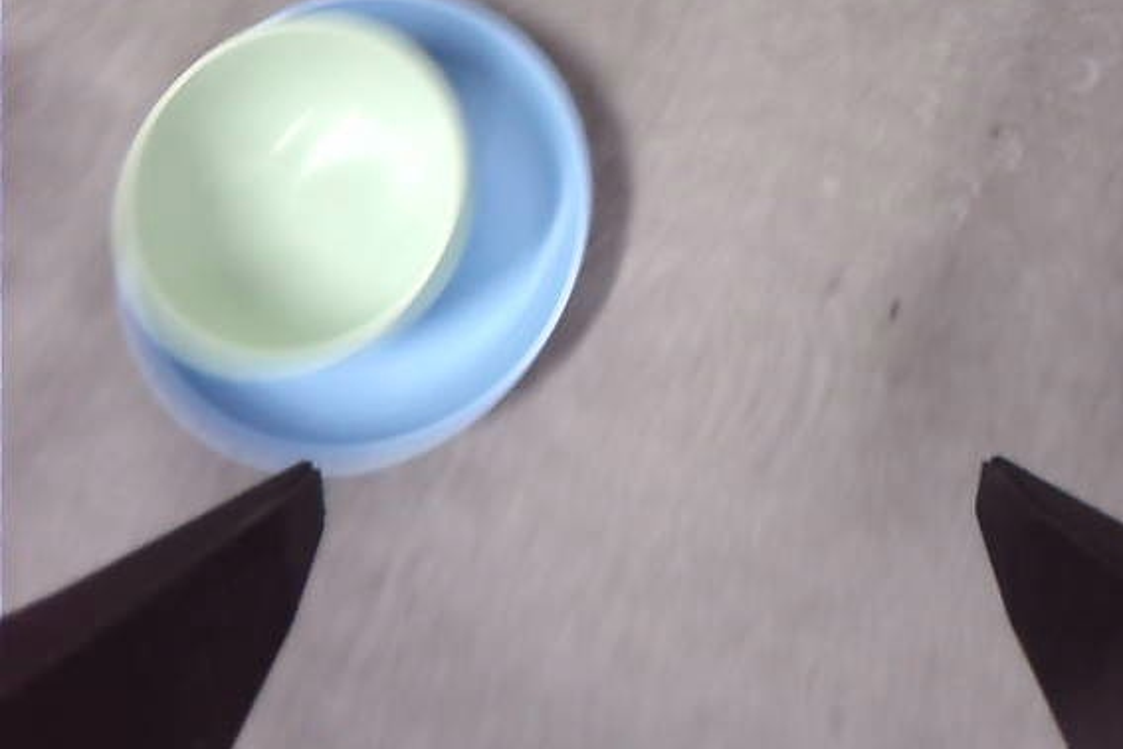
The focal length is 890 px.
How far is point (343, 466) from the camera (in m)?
0.359
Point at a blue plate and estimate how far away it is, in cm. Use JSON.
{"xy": [371, 411], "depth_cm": 35.2}
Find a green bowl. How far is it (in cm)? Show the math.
Position in the image: (292, 189)
Edge pixels: (114, 227), (467, 164)
Size in pixels = sqrt((467 - 114)^2 + (227 - 164)^2) = 359 px
True size: about 13.9 cm
Depth = focal length * true size / size in pixels = 890 * 13.9 / 359 = 34.5 cm
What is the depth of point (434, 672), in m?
0.336
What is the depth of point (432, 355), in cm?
35.8
